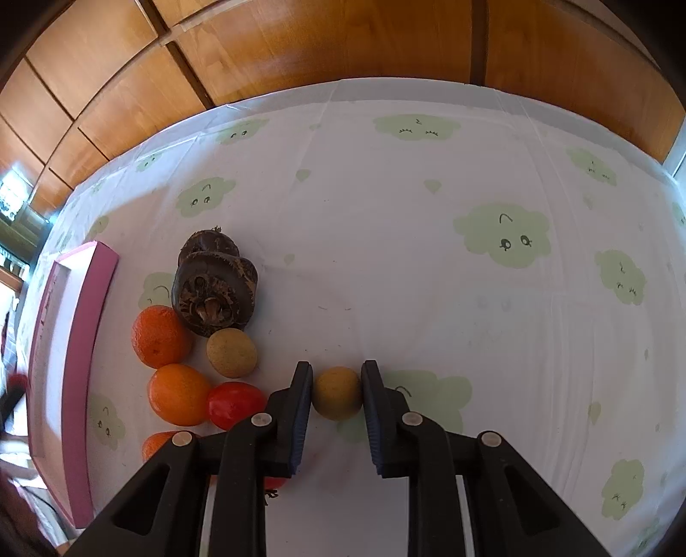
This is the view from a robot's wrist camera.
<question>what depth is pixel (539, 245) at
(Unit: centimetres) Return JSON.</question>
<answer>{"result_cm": 12.4}</answer>
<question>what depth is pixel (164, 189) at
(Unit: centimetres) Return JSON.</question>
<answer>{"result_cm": 22.0}</answer>
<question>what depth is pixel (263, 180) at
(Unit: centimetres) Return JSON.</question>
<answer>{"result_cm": 18.5}</answer>
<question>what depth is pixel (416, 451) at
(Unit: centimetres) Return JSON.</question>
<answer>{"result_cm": 6.4}</answer>
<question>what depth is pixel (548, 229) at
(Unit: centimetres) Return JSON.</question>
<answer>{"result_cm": 12.5}</answer>
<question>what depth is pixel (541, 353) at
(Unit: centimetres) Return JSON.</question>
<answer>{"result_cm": 10.4}</answer>
